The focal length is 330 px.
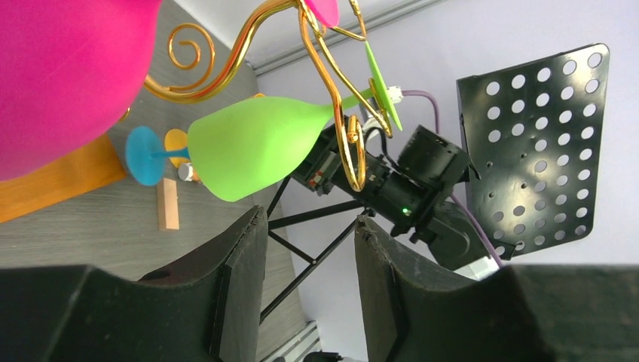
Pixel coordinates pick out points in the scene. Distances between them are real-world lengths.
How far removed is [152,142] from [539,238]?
2.466ft

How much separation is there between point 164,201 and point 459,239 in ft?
1.277

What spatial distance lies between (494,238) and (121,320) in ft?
2.457

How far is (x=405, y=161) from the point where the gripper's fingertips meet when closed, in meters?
0.257

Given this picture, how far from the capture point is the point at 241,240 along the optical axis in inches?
4.10

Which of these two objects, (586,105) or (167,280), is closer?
(167,280)

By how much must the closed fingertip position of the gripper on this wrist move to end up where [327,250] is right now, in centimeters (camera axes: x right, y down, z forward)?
(1.9, 11.7, 49.9)

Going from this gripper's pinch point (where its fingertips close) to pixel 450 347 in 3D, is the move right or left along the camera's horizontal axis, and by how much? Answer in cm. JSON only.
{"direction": "right", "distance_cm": 2.4}

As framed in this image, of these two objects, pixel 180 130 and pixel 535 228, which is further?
pixel 535 228

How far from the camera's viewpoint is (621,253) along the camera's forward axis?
669mm

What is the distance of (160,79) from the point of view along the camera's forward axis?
54.3cm

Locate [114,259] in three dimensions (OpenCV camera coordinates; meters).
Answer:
(-0.240, 0.091, 0.376)

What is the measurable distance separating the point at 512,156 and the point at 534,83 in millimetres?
132

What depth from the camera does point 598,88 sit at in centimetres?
55.6

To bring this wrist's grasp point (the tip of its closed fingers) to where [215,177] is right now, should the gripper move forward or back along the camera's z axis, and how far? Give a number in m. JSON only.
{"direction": "forward", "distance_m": 0.124}

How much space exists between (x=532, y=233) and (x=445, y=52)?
0.477m

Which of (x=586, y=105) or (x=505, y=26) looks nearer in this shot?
(x=586, y=105)

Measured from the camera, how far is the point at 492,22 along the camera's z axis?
79.3cm

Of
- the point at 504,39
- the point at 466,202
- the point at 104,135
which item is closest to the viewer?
the point at 104,135

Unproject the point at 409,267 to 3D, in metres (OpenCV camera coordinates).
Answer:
(0.023, 0.022, 0.083)

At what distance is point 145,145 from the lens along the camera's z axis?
0.422 m

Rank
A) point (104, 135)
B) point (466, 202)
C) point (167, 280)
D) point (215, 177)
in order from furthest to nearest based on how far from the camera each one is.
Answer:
point (466, 202), point (104, 135), point (215, 177), point (167, 280)

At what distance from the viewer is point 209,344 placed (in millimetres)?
66

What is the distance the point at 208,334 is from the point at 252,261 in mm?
40

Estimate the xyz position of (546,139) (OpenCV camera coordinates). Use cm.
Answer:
(41.6, -7.8, 59.1)

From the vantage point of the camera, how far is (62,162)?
33.1 cm

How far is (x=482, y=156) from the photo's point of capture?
0.593 meters
